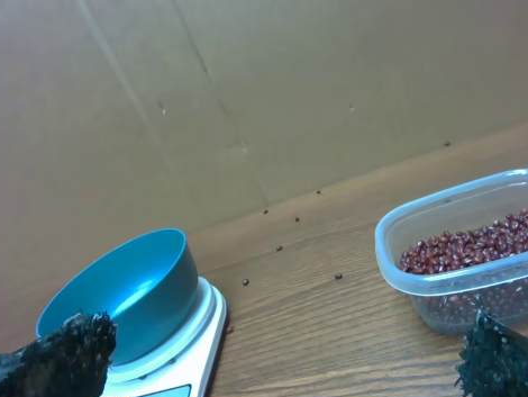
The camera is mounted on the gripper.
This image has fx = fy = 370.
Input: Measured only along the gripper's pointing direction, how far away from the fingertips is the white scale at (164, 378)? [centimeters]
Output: 16.9 centimeters.
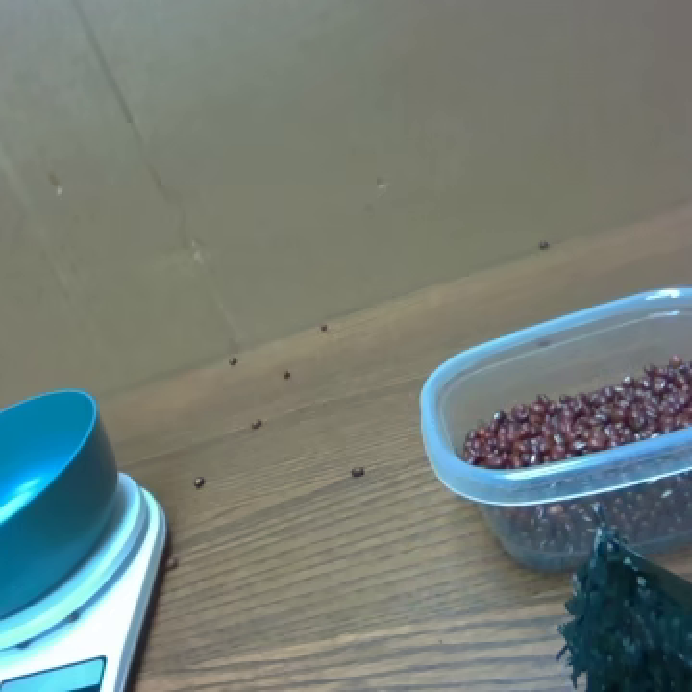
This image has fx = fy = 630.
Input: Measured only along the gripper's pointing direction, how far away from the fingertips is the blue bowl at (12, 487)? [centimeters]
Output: 30.1 centimeters.
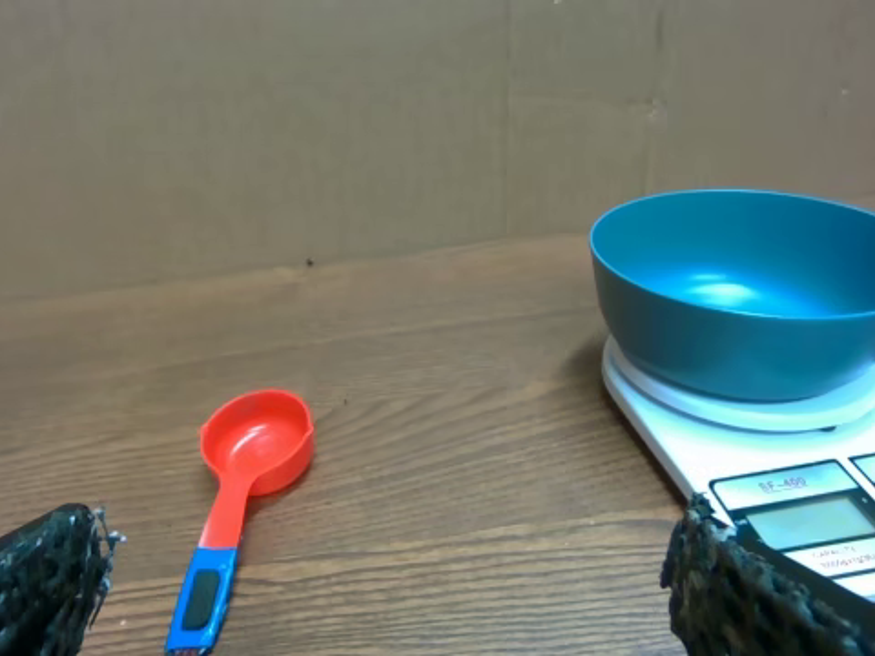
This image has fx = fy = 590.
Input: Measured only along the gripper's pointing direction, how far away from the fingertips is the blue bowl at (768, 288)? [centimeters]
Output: 28.6 centimeters.
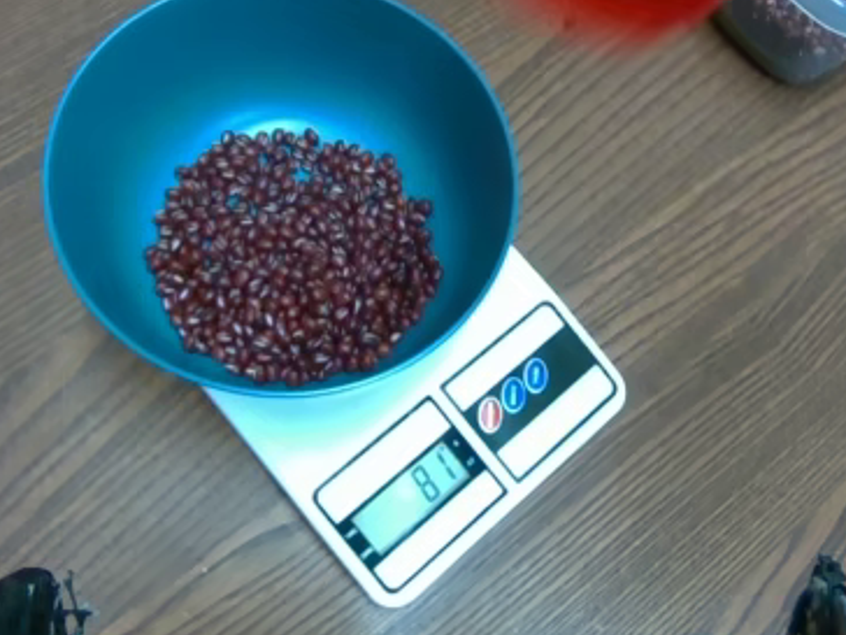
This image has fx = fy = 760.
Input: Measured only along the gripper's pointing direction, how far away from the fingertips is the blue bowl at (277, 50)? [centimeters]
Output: 26.6 centimeters.
